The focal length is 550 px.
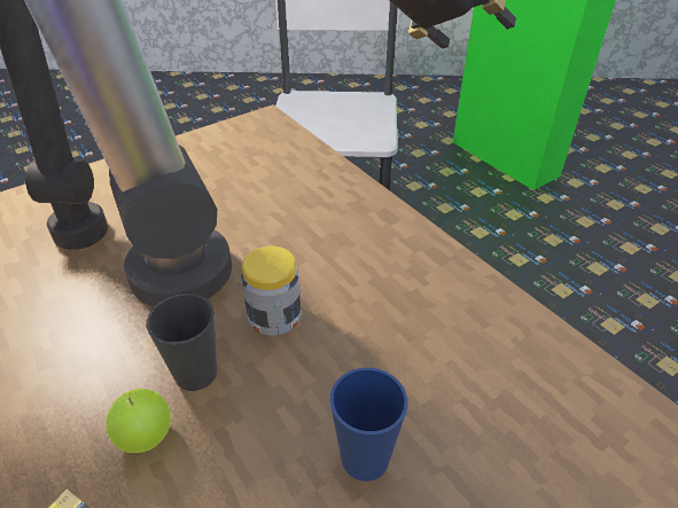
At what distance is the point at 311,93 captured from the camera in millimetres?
2073

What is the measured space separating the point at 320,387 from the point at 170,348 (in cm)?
17.3

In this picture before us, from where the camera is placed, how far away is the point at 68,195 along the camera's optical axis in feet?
2.396

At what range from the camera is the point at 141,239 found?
0.623m

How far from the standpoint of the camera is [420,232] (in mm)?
820

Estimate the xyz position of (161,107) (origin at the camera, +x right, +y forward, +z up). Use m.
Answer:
(-0.191, 0.583, 0.157)

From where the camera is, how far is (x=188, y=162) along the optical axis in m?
0.668

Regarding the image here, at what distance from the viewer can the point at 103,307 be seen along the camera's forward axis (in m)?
0.706

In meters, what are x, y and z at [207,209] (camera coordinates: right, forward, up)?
(-0.155, 0.639, 0.052)

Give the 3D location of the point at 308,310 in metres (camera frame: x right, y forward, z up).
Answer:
(-0.040, 0.704, -0.072)

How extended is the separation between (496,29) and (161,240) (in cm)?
198.6

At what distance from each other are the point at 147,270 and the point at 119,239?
133 mm

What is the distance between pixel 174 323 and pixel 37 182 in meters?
0.305

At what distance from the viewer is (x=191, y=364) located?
57.3 centimetres

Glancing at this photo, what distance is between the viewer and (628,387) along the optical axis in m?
0.622

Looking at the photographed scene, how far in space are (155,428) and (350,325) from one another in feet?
0.849

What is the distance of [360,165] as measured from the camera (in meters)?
2.539

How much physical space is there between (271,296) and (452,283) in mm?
256
